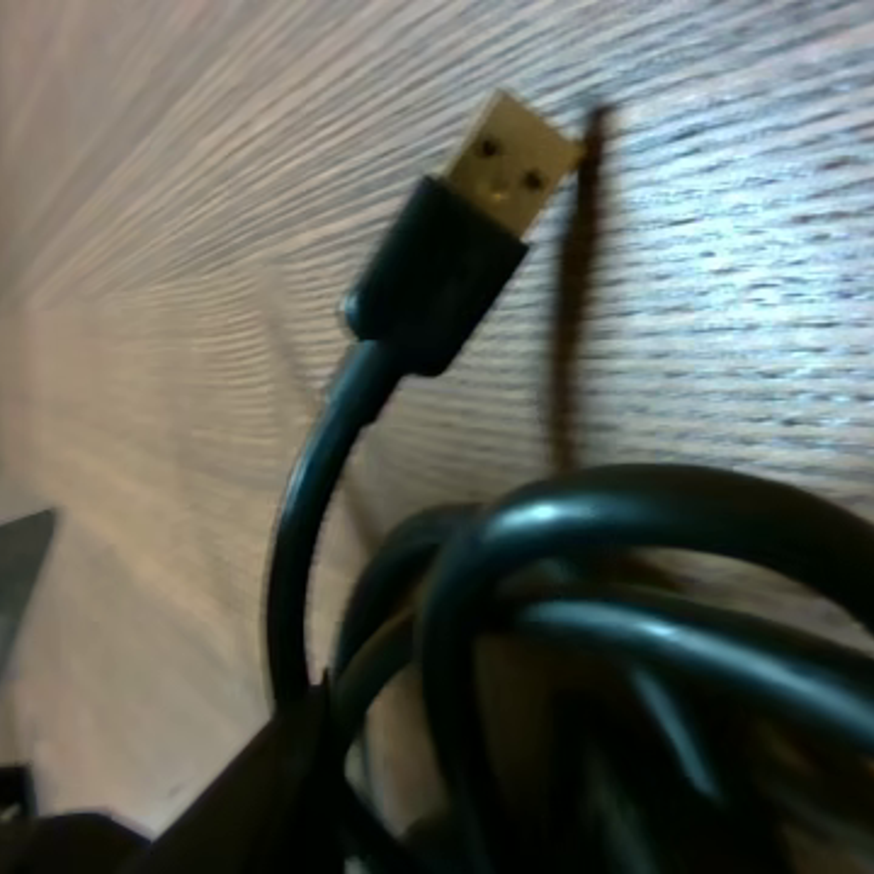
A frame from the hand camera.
Prompt: For alignment with the USB plug located at (452, 251), how should the TCP move across and up or down in its own frame (millimeters)?
Response: 0 mm right, 54 mm up

Prompt: How far does the hand have to reach forward to get level with the USB plug located at (452, 251) (millimeters)?
Response: Roughly 14 mm

